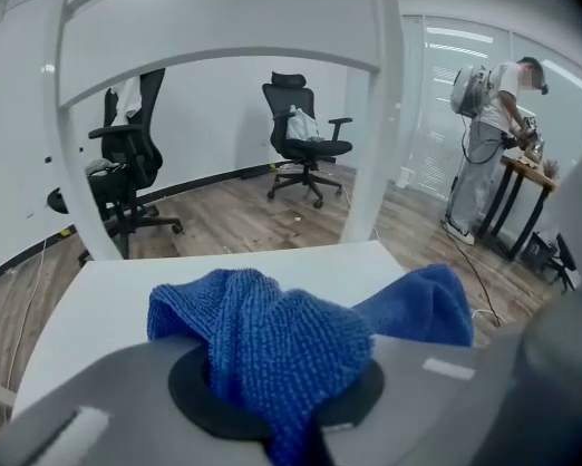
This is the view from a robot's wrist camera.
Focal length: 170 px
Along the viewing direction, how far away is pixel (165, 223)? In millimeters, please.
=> 834 mm.
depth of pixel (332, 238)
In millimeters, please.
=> 970 mm.
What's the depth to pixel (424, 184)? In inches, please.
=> 76.2 in.
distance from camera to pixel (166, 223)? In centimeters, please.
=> 83.8 cm.
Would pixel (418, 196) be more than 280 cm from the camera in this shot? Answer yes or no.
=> No.
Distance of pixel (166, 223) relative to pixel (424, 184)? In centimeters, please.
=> 281.3 cm.
